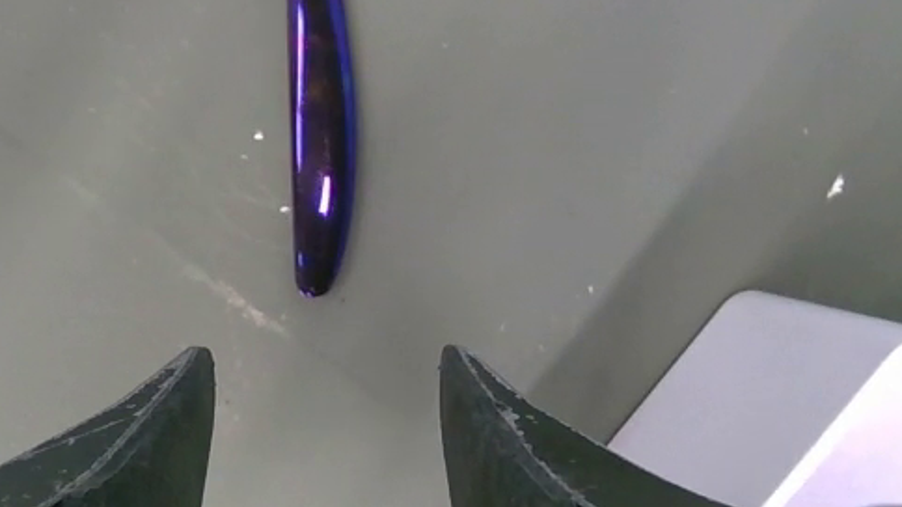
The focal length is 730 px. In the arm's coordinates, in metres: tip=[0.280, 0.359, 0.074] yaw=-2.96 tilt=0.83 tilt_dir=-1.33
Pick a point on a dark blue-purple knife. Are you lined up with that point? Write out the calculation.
Dark blue-purple knife: pixel (327, 32)
Where the gripper would land if lowered vertically: (343, 326)
Error right in the image ≈ -0.004 m
Error up in the image ≈ 0.079 m
Image right, in the arm's axes = (cos(yaw), sin(yaw)) = (cos(-2.96), sin(-2.96)) = (-0.984, -0.181)
Image up, in the arm's axes = (-sin(yaw), cos(yaw)) = (0.181, -0.984)
Move = error right × image right + error up × image up = -0.004 × (-0.984, -0.181) + 0.079 × (0.181, -0.984) = (0.018, -0.077) m
New position = tip + move = (0.280, 0.359) + (0.018, -0.077) = (0.298, 0.282) m
Distance to move = √(0.018² + (-0.077)²) = 0.079 m
Lined up (within 0.02 m)? 0.079 ≥ 0.02, so no
